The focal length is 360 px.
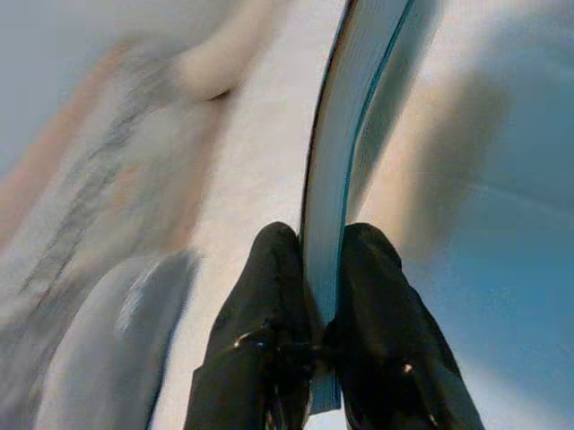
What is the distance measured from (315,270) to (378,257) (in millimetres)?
13

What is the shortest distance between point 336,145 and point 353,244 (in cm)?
2.1

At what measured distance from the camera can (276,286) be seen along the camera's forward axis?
6.7 centimetres

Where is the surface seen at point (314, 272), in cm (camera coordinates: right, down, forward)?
(0.6, 1.2, 7.3)

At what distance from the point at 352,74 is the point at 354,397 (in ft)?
0.191

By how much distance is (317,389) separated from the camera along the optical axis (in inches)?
2.76

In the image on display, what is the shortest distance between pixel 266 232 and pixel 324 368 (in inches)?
1.19

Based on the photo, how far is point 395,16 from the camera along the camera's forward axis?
0.063 metres

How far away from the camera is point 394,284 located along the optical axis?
0.068 m

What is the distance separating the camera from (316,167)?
0.227ft

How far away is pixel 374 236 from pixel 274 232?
0.021 m

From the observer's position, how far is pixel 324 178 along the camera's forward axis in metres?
0.070

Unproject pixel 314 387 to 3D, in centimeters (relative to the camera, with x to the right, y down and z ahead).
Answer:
(0.6, 3.3, 6.9)

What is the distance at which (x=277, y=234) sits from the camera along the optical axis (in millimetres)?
79

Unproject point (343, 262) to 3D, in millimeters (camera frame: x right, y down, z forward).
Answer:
(12, 10, 74)

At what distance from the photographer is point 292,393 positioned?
0.212ft

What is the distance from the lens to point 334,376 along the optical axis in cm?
7.0
